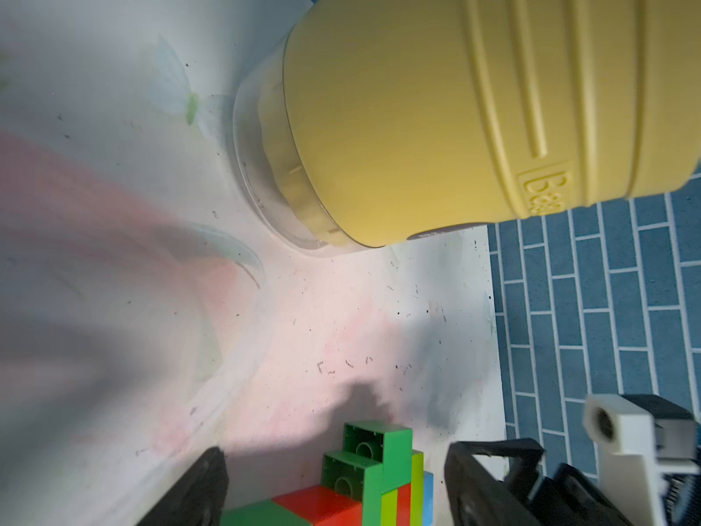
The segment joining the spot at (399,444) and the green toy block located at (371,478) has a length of 1.2 inches.
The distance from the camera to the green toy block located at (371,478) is 6.4 inches.
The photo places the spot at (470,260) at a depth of 19.1 inches.
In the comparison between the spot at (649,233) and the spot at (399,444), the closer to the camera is the spot at (399,444).
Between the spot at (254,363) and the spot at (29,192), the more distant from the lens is the spot at (254,363).
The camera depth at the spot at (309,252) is 7.1 inches.
